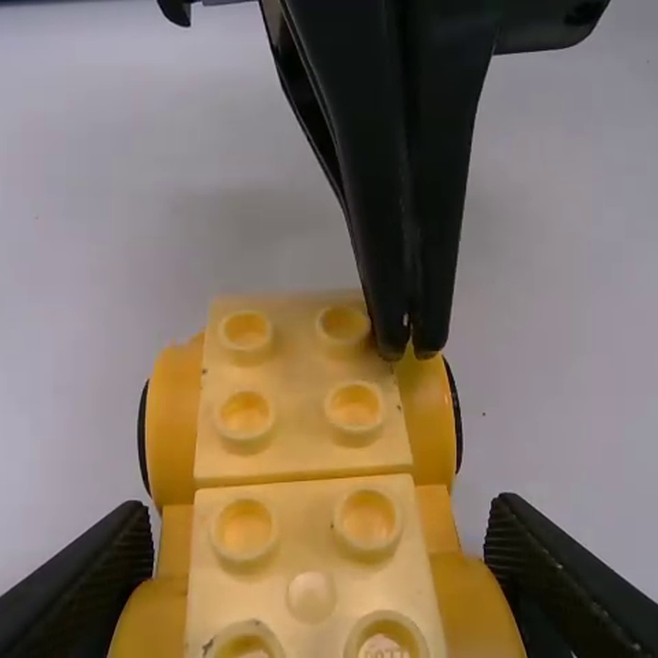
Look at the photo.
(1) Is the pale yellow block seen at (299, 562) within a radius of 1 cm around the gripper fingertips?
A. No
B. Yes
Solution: A.
